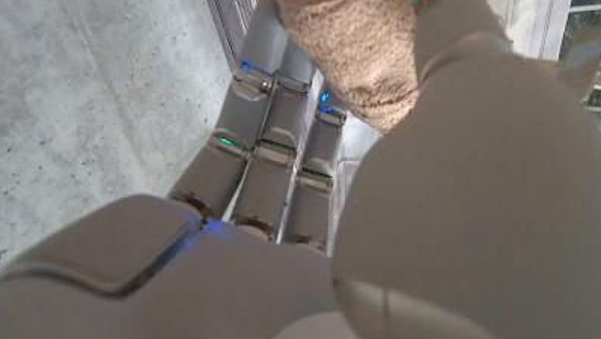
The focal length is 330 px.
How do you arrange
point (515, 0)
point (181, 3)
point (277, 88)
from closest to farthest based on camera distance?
point (277, 88)
point (515, 0)
point (181, 3)

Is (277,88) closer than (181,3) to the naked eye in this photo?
Yes

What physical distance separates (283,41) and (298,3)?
0.082 feet

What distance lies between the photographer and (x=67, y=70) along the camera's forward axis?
0.47 meters

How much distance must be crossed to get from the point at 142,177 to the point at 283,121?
550mm

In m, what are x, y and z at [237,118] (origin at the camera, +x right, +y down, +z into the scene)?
(-0.022, -0.017, 0.121)

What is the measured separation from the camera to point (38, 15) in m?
0.44

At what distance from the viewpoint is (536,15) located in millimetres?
439

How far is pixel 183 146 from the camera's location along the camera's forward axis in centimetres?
70.4

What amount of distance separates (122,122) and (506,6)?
0.60m

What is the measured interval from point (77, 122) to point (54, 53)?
3.37 inches

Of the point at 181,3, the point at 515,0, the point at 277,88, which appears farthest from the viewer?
the point at 181,3

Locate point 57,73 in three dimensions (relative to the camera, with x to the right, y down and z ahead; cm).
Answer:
(-31.3, -11.6, 46.4)

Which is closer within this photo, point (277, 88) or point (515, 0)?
point (277, 88)

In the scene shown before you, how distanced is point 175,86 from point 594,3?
2.238ft

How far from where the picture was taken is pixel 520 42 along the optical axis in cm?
46.4

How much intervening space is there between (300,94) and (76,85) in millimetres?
478

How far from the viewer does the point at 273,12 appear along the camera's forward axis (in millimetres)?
120

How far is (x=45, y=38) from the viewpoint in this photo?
17.65 inches

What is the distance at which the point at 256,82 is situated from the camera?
0.403 feet

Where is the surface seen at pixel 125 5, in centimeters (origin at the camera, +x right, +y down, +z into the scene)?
(-27.4, -24.0, 55.4)

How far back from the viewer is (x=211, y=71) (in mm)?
777
